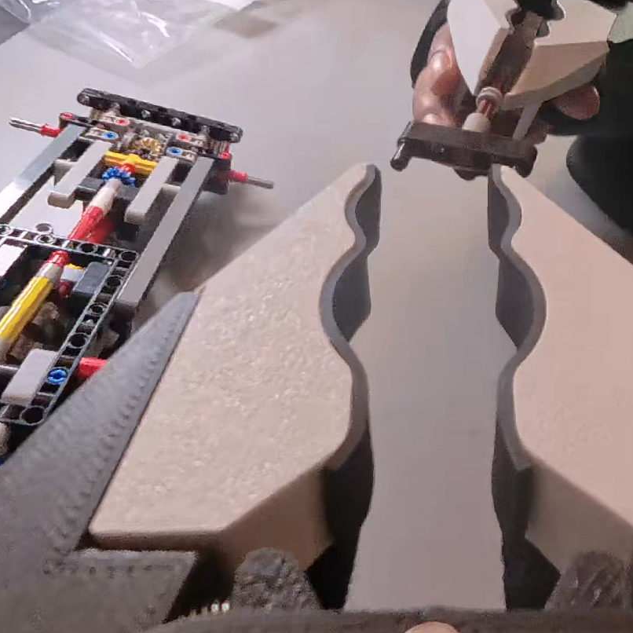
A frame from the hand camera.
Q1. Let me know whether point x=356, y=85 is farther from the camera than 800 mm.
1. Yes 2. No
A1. 2

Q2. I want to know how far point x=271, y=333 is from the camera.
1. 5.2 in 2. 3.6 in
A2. 2

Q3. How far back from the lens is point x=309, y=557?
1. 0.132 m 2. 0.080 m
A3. 2

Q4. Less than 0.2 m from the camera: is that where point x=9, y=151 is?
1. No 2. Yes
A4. 1

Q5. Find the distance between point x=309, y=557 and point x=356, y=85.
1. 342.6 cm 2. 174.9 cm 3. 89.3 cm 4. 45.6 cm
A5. 4

